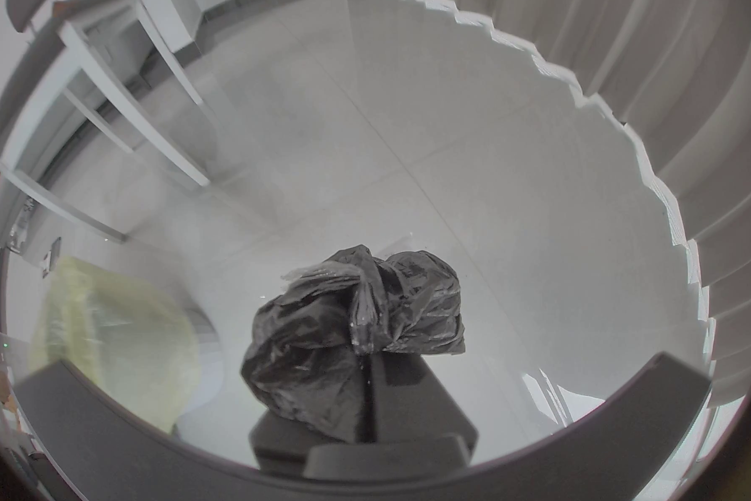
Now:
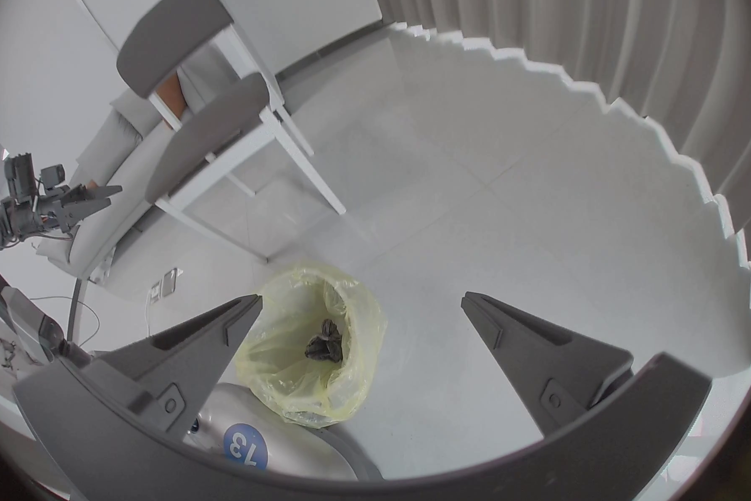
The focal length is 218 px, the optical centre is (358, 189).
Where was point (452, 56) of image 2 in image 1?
[410, 14]
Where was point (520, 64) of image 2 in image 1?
[485, 32]
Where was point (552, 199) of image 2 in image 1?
[500, 202]
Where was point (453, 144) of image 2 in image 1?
[375, 105]
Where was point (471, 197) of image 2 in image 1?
[381, 183]
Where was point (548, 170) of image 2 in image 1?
[500, 161]
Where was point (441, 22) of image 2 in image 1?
out of view
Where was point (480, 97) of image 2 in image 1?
[426, 56]
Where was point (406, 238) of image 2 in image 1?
[276, 232]
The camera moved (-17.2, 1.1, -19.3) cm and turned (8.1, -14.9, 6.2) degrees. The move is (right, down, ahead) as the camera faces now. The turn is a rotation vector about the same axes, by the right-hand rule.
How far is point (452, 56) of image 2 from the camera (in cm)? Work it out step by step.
Match in image 1: (410, 14)
Lens distortion: too large to triangulate
Depth ≈ 108.1 cm
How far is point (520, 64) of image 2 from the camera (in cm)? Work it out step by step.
Match in image 1: (485, 32)
Lens distortion: too large to triangulate
Depth ≈ 85.1 cm
